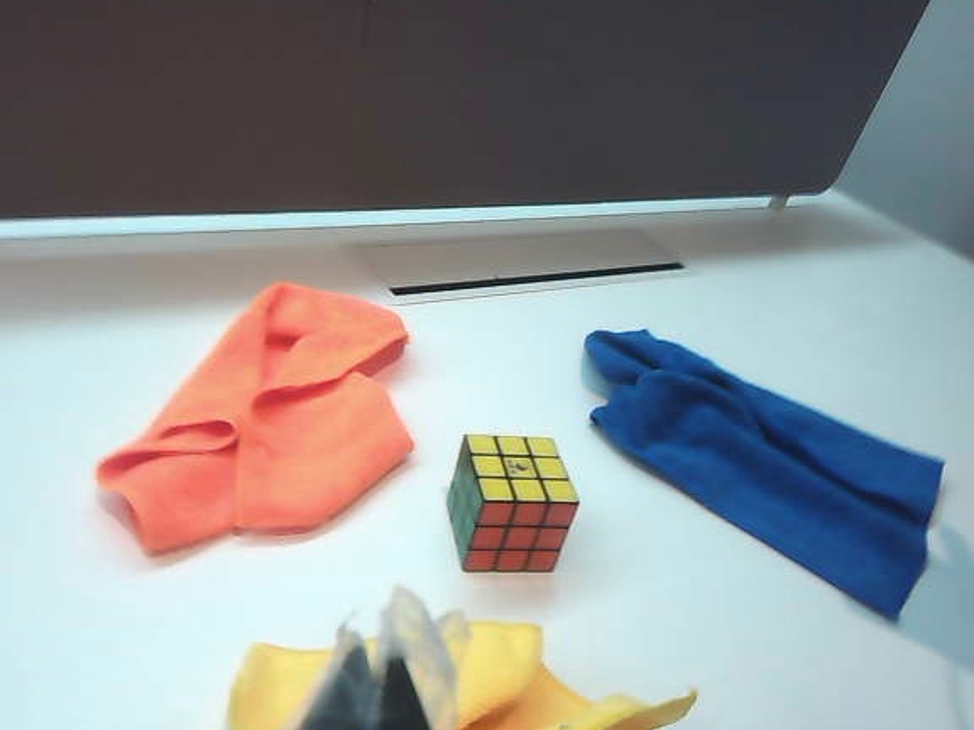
Need to know: does aligning with the rag @ (535, 710) require a leftward move of the jaws?
no

Going 9.3 centimetres along the direction the fingers point: short of the rag @ (535, 710) still?
yes

